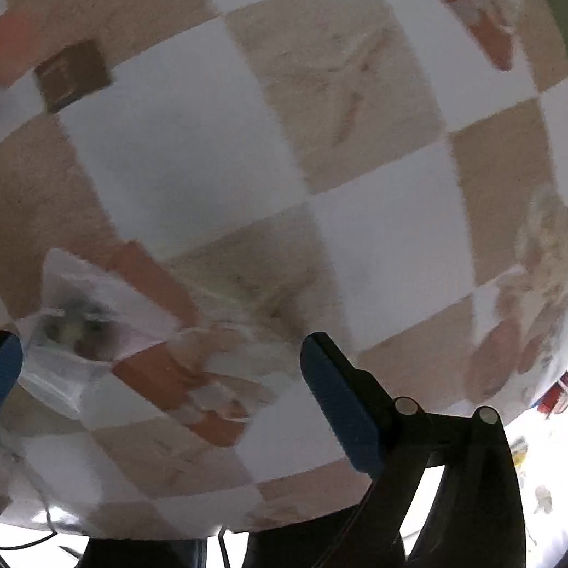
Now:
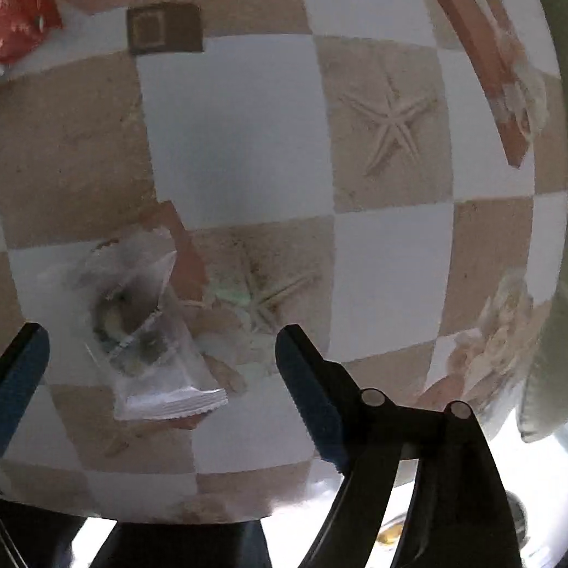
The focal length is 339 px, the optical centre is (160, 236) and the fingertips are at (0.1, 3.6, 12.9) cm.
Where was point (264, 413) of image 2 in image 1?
[303, 417]
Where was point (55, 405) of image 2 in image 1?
[102, 447]
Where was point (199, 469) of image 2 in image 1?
[256, 479]
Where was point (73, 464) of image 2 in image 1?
[138, 496]
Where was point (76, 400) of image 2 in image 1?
[118, 439]
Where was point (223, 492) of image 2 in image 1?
[289, 495]
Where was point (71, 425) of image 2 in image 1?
[122, 462]
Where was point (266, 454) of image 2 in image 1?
[319, 453]
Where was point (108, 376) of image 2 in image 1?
[137, 414]
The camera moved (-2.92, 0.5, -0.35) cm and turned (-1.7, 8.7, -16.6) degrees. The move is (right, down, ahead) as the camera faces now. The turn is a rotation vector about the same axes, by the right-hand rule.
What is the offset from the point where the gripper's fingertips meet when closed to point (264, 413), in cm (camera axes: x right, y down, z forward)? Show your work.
In image 1: (303, 417)
Lens distortion: noticeable, but triangulation still works here
Corrected for the turn = (303, 417) rotated by (1.7, -8.7, 16.6) degrees = (193, 422)
Disparity in x = 193 - 264 = -71 px
Pixels from centre = 193 - 160 = 33 px
Depth = (focal length · move right - pixels from centre · move ahead) / disparity = (339 · (-2.92) - 33 · (-0.35)) / (-71) = (-989.88 - (-11.55)) / (-71) = -978.33 / (-71) = 13.8 cm
Right of the camera ≈ 4.9 cm
Down from the camera ≈ 8.3 cm
Offset = (right, down, depth) - fingertips = (4.9, 8.3, 13.8) - (0.1, 3.6, 12.9) = (4.8, 4.7, 0.9) cm
Between the fingers? no
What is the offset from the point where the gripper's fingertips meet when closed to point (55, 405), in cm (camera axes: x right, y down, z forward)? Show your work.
In image 1: (102, 447)
Lens distortion: too large to triangulate
Estimated depth ≈ 14.6 cm
Right of the camera ≈ -5.1 cm
Down from the camera ≈ 8.3 cm
Offset = (right, down, depth) - fingertips = (-5.1, 8.3, 14.6) - (0.1, 3.6, 12.9) = (-5.2, 4.7, 1.7) cm
Between the fingers? no
